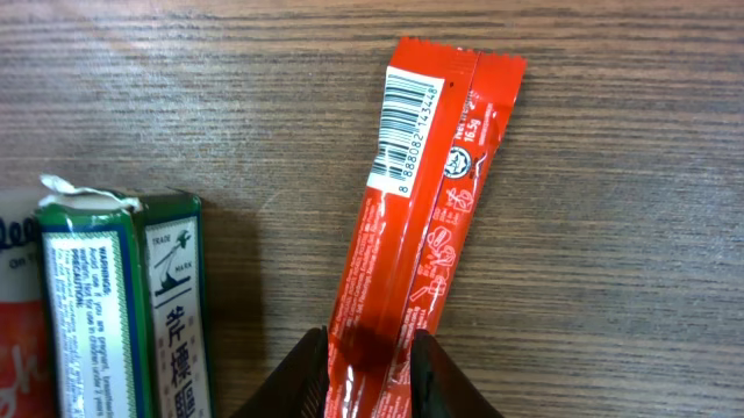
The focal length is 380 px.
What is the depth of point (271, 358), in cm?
11.5
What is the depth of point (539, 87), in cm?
10.4
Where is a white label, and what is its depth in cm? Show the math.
Location: (412, 88)
Opposite edges: (387, 191), (416, 73)
Apparent span = √((416 - 387)² + (191 - 73)²) = 122 px
True span ≈ 3.3 cm
Distance from the camera = focal length · true span / apparent span = 380 · 3.3 / 122 = 10.3 cm
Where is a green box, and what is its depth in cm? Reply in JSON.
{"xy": [120, 237], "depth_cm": 8.1}
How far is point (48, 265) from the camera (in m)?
0.08
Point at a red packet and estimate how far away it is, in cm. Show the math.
Location: (450, 86)
Opposite edges: (358, 218), (461, 249)
Apparent span = √((461 - 358)² + (249 - 218)²) = 108 px
True span ≈ 2.9 cm
Distance from the camera = focal length · true span / apparent span = 380 · 2.9 / 108 = 10.2 cm
